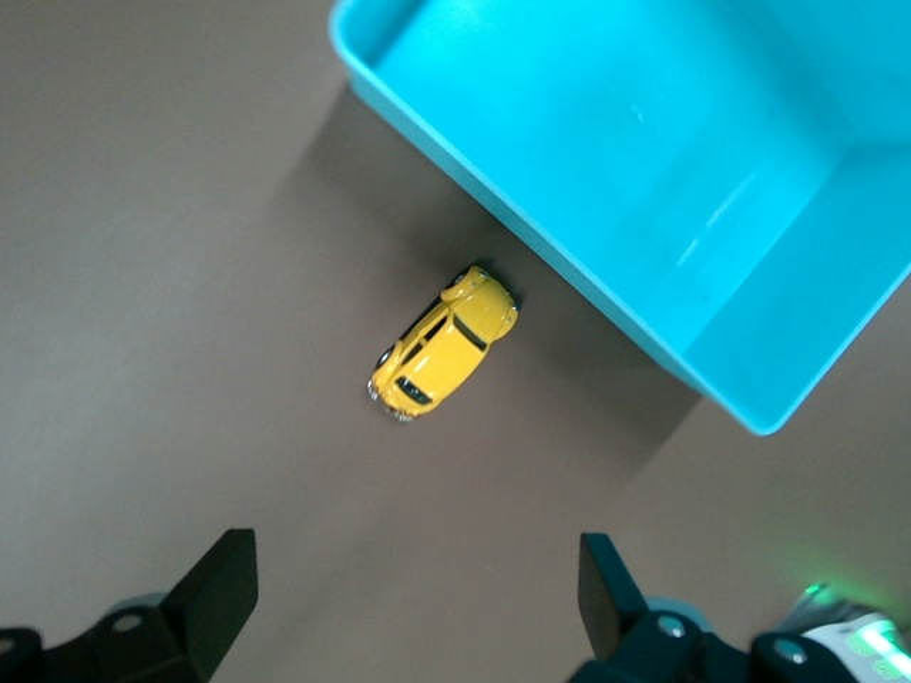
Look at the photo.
In the frame, the turquoise plastic bin @ (701, 157) relative to the car is on the right.
The turquoise plastic bin @ (701, 157) is the target; the vertical direction the car needs to travel in the image is up.
